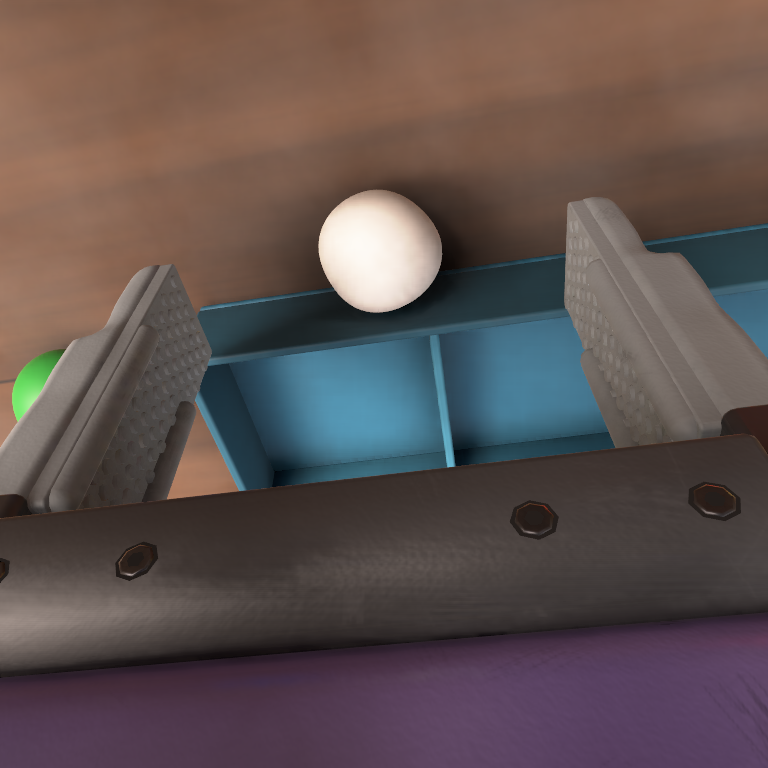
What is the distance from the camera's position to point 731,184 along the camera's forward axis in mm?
172

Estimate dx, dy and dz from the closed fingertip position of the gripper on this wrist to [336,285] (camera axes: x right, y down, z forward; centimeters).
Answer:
(-1.0, -0.1, 1.2)

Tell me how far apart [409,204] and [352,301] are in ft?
0.097

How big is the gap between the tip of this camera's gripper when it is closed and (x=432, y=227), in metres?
0.022

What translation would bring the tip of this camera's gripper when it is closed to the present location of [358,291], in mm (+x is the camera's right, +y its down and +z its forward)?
(-4, 1, 6)

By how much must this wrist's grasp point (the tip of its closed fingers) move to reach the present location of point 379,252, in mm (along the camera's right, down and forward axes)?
(1, -7, -2)

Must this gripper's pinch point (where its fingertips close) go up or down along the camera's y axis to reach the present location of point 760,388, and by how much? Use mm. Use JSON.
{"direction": "down", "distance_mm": 26}

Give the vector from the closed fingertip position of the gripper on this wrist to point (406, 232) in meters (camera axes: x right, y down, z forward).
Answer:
(0.008, -0.012, -0.001)

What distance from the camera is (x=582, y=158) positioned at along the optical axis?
167 millimetres

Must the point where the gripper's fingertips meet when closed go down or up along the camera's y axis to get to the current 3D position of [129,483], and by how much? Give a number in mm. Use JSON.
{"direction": "down", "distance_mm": 45}

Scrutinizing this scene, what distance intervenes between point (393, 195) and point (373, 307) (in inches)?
1.17

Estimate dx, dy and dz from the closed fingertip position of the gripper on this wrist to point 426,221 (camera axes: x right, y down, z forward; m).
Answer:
(0.014, -0.017, 0.004)

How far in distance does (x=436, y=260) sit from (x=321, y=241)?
0.032m

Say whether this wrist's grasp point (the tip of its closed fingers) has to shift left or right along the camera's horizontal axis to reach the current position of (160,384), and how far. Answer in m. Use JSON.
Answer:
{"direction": "left", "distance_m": 0.047}

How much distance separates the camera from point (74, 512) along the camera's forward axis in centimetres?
7.3

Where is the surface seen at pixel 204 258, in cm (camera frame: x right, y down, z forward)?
(-5.6, -3.9, 18.6)

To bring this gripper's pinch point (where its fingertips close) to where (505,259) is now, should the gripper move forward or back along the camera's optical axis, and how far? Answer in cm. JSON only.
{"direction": "forward", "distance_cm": 3.5}

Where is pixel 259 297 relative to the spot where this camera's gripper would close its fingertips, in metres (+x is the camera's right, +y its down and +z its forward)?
(-0.038, -0.003, 0.044)

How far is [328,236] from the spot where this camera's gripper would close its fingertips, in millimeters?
19

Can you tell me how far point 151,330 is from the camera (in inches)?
4.97
